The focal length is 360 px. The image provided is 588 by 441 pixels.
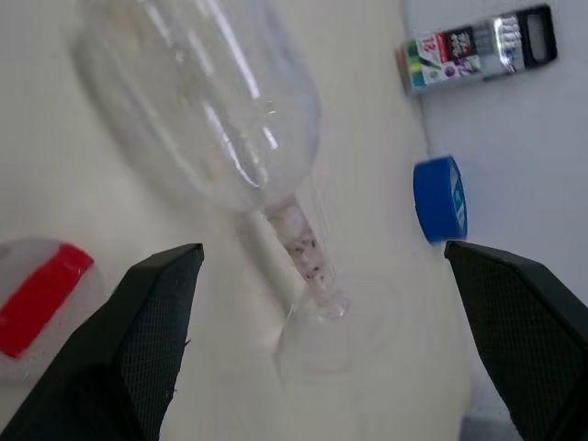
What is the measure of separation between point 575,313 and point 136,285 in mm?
82

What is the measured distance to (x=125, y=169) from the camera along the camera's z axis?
0.446 feet

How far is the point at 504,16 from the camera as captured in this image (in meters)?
0.475

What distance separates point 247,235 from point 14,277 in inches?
4.17

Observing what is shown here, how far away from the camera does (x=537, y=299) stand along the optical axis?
66 millimetres

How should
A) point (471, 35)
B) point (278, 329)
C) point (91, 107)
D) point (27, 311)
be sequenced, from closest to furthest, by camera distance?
point (27, 311) < point (91, 107) < point (278, 329) < point (471, 35)

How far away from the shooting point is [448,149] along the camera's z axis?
56.8 cm

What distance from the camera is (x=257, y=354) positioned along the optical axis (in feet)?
0.602

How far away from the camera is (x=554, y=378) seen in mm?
61

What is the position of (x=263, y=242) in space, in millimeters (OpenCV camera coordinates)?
(-15, 12, 200)

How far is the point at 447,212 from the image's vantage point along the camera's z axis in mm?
462

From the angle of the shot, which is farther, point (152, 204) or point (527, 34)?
point (527, 34)

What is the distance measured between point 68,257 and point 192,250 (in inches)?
1.84

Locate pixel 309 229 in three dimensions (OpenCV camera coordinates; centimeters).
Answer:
(0.9, 0.4, 17.0)

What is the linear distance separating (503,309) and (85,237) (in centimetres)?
12.2

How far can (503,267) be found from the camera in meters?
0.076

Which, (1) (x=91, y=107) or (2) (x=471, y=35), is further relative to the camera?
(2) (x=471, y=35)

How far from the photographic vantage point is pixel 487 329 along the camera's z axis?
0.081 meters

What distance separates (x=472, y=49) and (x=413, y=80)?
8.5cm

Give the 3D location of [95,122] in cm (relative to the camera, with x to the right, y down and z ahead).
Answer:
(-7.1, -3.6, 12.9)

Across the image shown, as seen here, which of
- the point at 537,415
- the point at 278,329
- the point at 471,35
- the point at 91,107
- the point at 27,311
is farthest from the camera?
the point at 471,35

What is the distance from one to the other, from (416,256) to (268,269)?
300 mm
